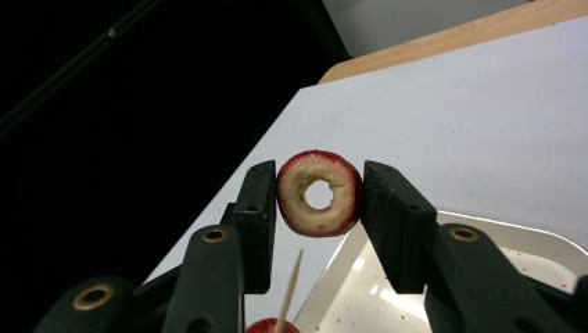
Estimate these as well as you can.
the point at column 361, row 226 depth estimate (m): 0.250
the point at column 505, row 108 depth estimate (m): 0.250
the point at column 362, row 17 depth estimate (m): 1.517
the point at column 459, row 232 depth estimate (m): 0.067
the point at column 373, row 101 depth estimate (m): 0.394
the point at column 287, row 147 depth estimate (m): 0.473
